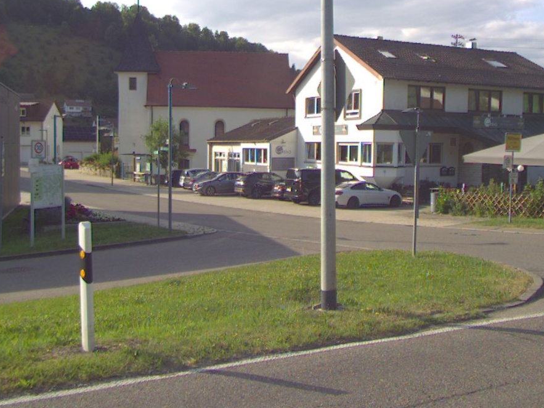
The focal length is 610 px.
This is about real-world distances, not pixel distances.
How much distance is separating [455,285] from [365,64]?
2896 centimetres

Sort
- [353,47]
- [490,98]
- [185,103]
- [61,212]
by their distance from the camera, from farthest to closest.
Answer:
[185,103] → [490,98] → [353,47] → [61,212]

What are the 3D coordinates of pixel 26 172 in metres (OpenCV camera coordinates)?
(-7.22, -0.89, 17.38)

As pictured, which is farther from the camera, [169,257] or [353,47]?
[353,47]

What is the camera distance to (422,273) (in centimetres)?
992

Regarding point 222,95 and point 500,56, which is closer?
point 500,56

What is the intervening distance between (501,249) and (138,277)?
8206mm

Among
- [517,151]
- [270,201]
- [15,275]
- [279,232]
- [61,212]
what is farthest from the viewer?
[270,201]

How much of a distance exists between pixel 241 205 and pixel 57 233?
13.4 m

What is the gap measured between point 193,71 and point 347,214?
46.1 meters

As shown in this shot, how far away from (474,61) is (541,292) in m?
35.2

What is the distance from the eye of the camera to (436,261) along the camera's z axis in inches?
444

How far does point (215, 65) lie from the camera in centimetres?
6922

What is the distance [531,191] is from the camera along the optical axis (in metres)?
25.8

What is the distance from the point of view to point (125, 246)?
55.1 ft

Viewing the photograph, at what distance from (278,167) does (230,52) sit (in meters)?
30.4

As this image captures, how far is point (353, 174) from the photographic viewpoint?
124 ft

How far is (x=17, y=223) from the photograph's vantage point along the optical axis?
910 inches

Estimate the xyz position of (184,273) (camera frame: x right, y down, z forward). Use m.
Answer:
(-1.70, 1.29, 11.66)

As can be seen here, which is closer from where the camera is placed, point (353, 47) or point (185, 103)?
point (353, 47)

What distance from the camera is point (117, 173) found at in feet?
195

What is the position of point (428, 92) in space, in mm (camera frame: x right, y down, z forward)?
(9449, -6541, 37268)

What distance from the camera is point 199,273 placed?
450 inches
